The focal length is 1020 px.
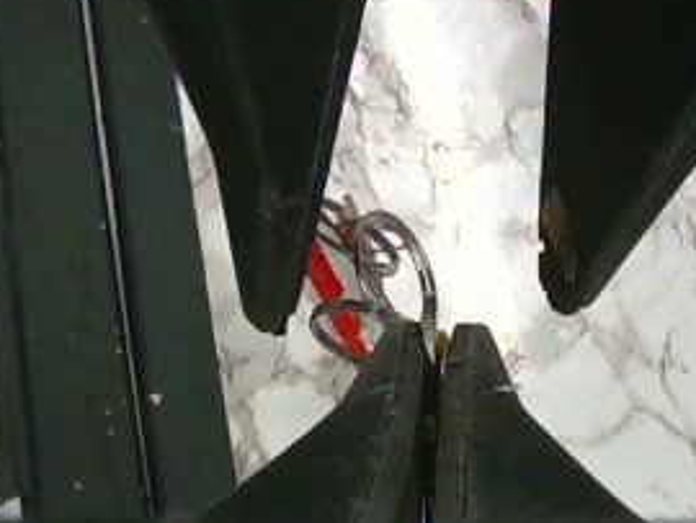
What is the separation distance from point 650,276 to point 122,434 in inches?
9.45

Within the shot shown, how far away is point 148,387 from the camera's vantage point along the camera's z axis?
0.449 meters

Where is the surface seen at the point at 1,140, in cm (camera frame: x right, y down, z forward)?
(-15.4, -5.5, 47.7)

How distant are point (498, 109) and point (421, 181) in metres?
0.052

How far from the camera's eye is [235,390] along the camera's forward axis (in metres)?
0.445

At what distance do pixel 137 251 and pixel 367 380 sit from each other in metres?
0.356

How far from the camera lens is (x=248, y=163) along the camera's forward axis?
139 millimetres

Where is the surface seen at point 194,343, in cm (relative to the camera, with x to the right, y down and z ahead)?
(-6.5, 3.5, 45.3)

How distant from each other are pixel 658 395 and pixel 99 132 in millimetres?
279

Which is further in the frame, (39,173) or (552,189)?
(39,173)

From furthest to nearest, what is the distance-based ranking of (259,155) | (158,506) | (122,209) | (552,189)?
(122,209)
(158,506)
(552,189)
(259,155)

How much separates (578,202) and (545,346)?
0.283 m

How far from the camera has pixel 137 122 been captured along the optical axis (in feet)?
1.573

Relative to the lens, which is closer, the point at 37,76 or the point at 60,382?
the point at 60,382

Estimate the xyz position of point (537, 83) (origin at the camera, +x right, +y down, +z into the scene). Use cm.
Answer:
(9.1, -8.5, 47.6)

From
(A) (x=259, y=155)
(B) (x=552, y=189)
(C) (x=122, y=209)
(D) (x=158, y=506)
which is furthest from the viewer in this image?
(C) (x=122, y=209)

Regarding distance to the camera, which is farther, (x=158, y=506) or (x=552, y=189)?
(x=158, y=506)

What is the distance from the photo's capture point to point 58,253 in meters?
0.463

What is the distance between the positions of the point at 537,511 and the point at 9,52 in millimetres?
457

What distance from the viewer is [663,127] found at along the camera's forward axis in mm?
146

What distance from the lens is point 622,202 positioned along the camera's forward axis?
0.513ft

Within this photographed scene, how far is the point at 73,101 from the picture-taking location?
48.2cm

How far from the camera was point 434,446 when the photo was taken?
0.337 feet
